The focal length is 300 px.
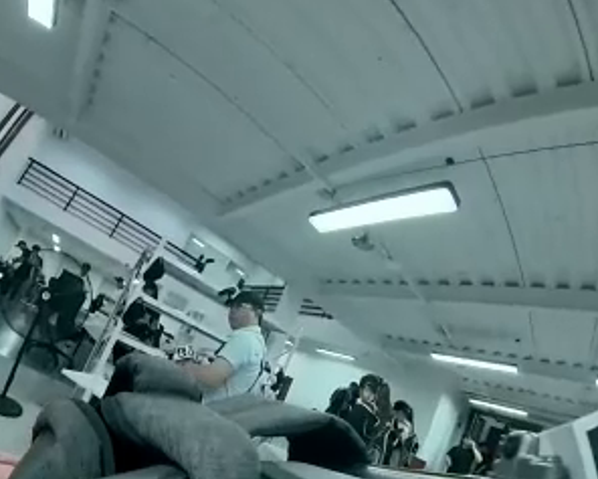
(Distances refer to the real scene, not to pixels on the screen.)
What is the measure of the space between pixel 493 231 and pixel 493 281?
834mm

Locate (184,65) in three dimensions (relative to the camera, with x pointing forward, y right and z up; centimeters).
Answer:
(207.8, -76.0, 130.6)

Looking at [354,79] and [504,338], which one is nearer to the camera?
[354,79]

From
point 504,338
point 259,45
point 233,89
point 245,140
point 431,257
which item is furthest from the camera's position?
point 504,338

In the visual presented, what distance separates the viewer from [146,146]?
311.1cm

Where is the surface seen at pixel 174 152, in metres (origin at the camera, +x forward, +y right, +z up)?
(3.083, -1.258, 0.960)

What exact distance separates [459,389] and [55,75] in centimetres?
766.2

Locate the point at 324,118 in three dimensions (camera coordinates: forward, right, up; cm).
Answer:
(220.5, 19.2, 85.3)

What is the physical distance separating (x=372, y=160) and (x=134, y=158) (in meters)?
2.455

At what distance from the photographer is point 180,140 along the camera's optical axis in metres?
2.869

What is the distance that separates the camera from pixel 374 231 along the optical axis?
122.56 inches

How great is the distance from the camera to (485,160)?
6.450 ft

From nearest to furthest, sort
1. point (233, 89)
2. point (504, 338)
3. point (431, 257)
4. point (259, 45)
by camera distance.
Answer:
point (259, 45)
point (233, 89)
point (431, 257)
point (504, 338)

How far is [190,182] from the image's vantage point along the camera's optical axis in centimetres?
346.7

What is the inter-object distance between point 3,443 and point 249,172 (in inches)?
122.33

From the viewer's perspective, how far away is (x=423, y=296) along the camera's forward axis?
11.431 feet

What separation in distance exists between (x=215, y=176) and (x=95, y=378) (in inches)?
94.78

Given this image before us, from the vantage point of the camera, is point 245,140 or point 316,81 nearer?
point 316,81

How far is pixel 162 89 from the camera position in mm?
2336

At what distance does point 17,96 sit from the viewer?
227.4 cm

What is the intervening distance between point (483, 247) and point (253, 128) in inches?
86.53

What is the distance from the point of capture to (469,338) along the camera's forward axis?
4.311 meters
